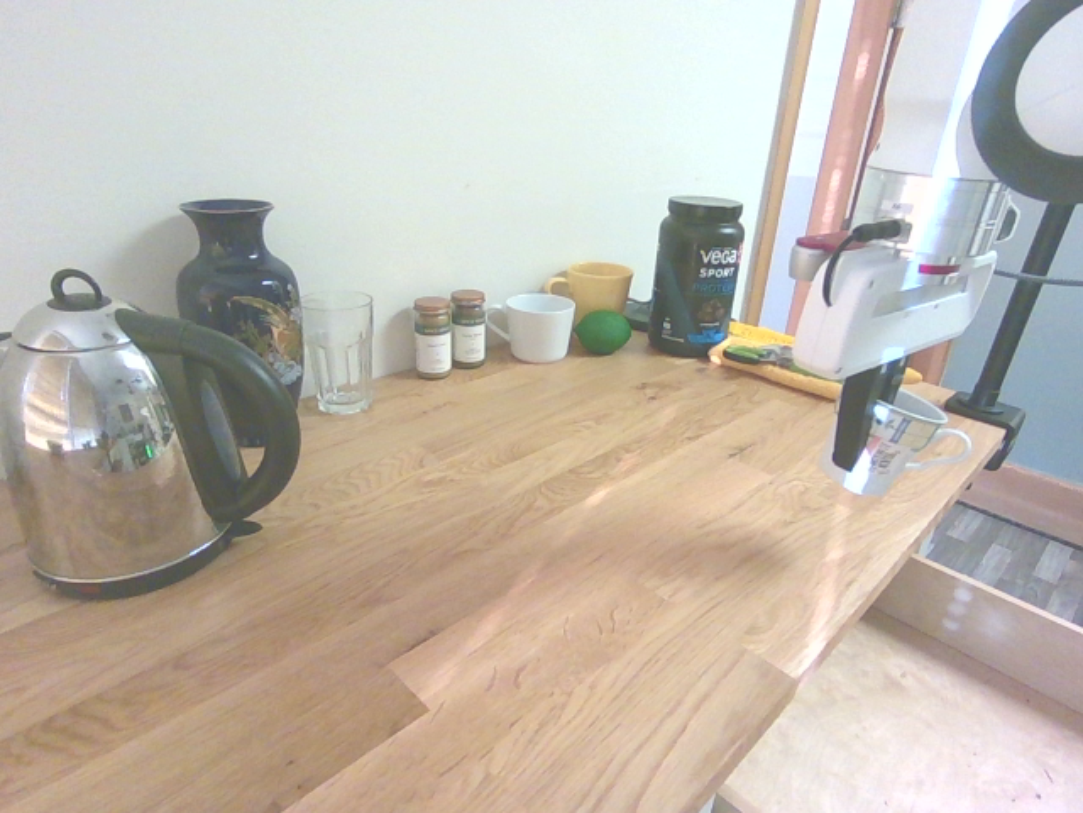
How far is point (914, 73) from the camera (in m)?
0.393
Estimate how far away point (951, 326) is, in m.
0.502
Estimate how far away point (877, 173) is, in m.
0.426
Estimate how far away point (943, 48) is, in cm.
37.8
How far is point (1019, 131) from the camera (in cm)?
29.9
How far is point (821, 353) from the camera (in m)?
0.418
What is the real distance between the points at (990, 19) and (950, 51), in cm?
2.2
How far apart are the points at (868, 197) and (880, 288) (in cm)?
7.1
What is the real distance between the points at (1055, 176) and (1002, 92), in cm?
4.6
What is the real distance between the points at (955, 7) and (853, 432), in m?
0.281
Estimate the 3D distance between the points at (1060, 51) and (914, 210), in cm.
13.3
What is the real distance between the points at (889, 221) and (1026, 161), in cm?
11.7
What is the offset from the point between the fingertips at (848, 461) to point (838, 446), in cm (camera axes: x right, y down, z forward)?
-1.1, -1.3, -0.7
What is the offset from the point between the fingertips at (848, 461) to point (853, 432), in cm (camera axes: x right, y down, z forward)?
-0.7, -2.4, -2.3
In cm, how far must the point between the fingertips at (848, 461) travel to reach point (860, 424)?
4.4
